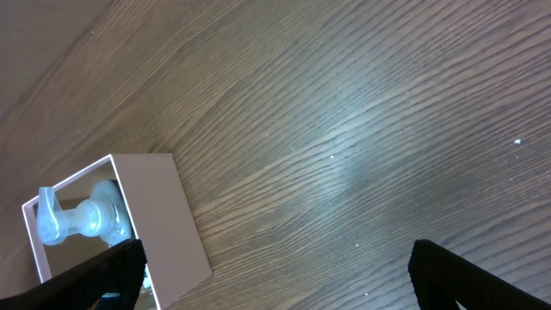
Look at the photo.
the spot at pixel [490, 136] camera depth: 28.1 cm
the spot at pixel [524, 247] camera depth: 27.1 cm
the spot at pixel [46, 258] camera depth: 38.2 cm
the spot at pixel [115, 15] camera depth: 46.4 cm
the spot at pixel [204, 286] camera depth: 40.0 cm
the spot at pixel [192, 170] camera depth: 40.8 cm
